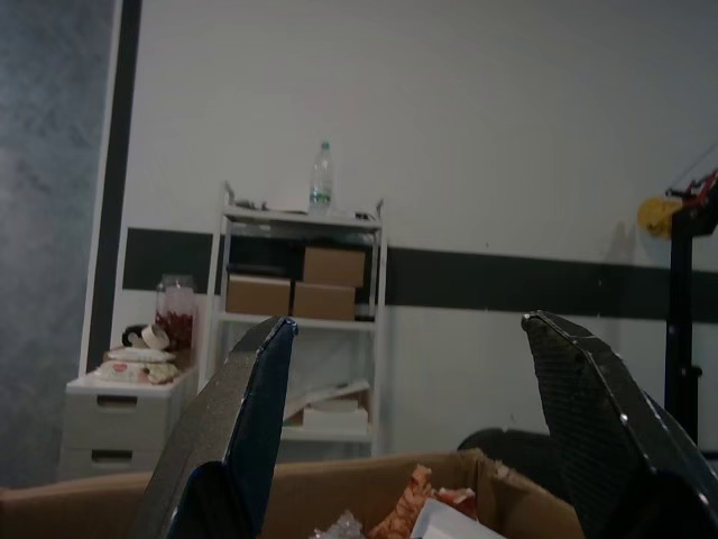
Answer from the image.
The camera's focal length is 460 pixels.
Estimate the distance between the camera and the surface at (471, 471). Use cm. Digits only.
53.3

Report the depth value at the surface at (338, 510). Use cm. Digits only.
46.0

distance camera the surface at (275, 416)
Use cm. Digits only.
8.7

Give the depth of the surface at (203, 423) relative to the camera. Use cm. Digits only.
7.3

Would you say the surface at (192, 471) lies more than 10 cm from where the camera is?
no

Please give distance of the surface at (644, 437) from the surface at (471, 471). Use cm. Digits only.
51.8

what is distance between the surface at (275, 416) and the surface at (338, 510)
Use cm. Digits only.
43.1

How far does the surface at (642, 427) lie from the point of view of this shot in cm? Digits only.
7.0

